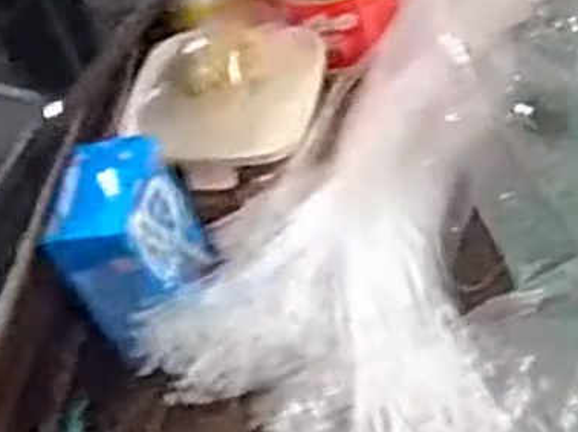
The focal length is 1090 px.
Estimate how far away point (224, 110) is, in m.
0.62
